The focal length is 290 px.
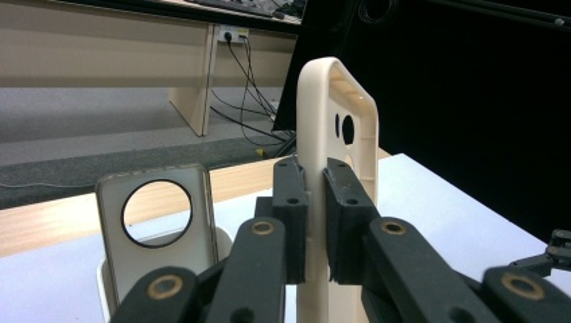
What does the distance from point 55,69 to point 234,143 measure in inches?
37.08

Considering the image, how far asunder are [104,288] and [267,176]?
1.177 feet

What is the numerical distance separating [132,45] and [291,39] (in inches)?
33.68

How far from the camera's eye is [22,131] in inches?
59.11

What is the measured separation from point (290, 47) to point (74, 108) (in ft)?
4.514

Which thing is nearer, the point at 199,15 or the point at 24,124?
the point at 199,15

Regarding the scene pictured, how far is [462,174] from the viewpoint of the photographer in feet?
3.563

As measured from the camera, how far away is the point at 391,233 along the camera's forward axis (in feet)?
0.226

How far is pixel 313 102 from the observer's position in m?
0.109

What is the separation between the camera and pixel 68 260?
0.297 meters

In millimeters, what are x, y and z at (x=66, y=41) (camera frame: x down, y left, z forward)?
(-506, 915, 1212)

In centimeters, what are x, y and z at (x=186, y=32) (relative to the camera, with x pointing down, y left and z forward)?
(-63.3, 48.5, 142.7)

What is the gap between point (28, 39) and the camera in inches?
45.37

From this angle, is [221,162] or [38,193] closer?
[38,193]

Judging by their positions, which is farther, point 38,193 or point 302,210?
point 38,193

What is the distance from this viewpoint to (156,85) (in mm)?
1514

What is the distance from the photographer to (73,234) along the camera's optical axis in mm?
344
